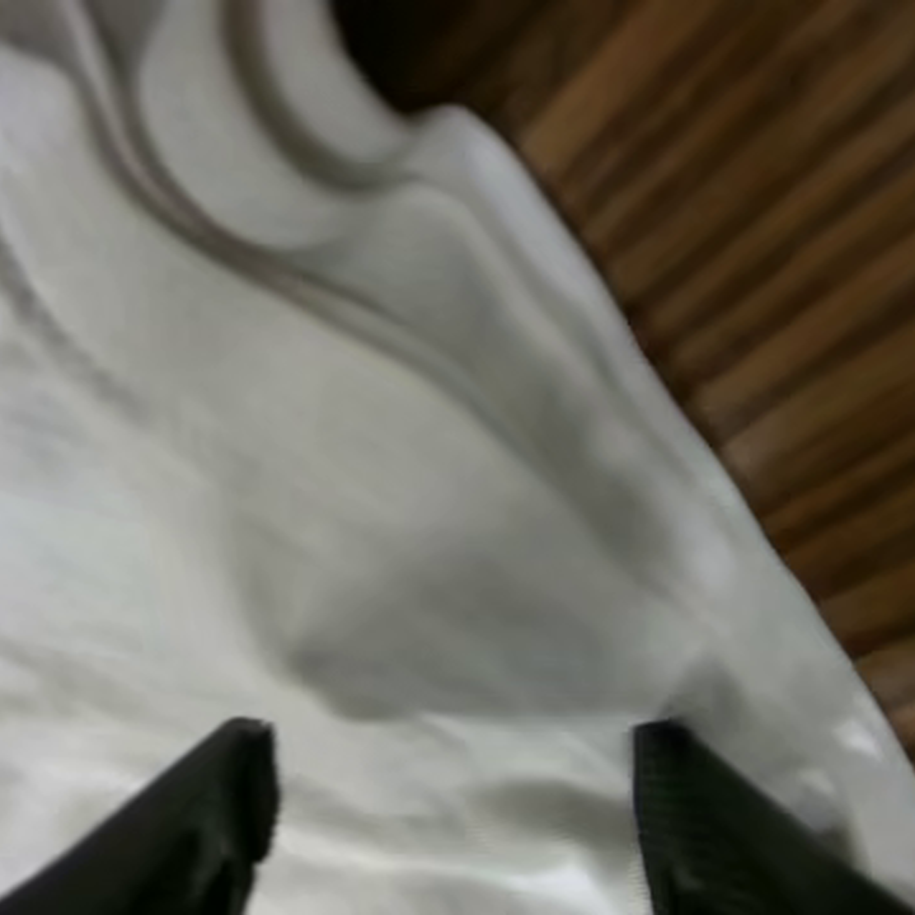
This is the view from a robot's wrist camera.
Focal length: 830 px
the white cloth @ (191, 491) left-right offset from the fingertips	Left 2.9 centimetres
wrist image vertical delta from the gripper axis to the white cloth @ (191, 491)	Up 3.0 centimetres
end effector approach distance the white cloth @ (191, 491)	0.8 centimetres
